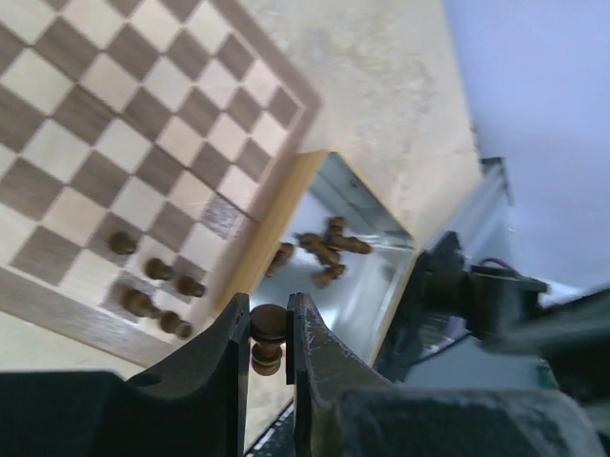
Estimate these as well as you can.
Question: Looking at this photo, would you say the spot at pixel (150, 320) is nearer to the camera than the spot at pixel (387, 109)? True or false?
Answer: True

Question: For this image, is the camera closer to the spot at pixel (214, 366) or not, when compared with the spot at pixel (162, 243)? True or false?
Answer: True

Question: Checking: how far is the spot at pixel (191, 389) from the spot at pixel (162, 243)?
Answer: roughly 260 millimeters

